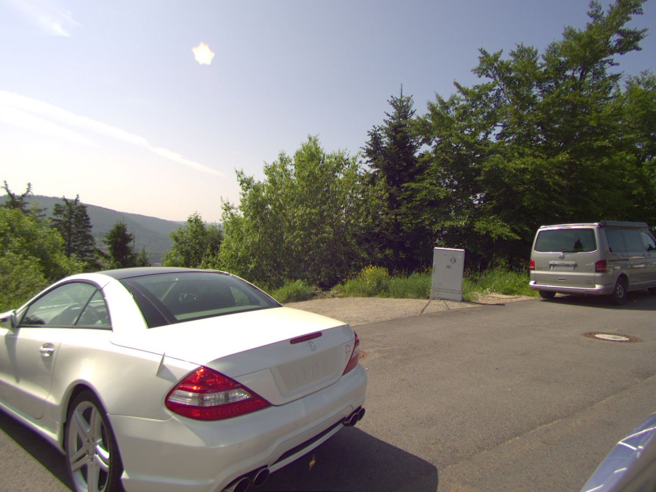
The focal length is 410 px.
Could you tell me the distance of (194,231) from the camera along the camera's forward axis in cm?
2801

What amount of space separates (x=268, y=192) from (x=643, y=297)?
39.6ft

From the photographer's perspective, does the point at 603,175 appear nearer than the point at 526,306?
No

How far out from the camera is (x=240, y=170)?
53.0 ft

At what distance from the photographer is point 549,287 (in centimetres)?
1074

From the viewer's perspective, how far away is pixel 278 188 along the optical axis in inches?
705

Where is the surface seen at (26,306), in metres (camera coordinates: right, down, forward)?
(-2.54, 0.49, 3.29)

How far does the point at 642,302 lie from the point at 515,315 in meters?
4.12

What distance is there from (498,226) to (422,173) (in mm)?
4520

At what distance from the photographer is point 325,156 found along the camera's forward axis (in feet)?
51.6

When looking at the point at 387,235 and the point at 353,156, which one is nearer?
the point at 353,156

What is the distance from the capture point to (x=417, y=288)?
11.3m

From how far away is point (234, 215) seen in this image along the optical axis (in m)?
18.6

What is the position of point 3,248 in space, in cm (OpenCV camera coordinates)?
(-1097, 7, 1316)

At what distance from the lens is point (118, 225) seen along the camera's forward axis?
32.0 meters

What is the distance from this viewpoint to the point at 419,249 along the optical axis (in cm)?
1765

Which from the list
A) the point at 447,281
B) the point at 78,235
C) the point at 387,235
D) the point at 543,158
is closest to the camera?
the point at 447,281

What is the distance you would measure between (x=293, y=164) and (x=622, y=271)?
1103 centimetres

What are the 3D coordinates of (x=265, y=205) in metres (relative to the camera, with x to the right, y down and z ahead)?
(-2.60, -1.59, 16.55)

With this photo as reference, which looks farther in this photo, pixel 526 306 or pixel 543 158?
pixel 543 158

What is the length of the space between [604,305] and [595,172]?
800cm

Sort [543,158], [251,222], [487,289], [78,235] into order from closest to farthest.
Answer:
[487,289] → [543,158] → [251,222] → [78,235]

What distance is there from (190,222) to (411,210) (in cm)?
1898
